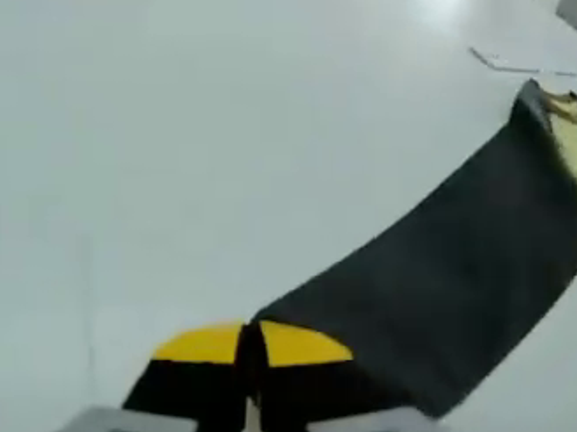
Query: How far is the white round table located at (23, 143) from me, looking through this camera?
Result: 21.8 cm.
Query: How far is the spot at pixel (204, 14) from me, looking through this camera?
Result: 37.1 cm.
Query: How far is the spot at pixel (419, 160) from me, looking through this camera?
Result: 26.5 cm.
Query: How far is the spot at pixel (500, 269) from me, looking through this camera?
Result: 21.2 cm.
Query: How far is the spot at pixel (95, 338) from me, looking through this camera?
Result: 15.4 cm.
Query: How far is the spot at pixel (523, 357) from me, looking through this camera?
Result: 17.7 cm.
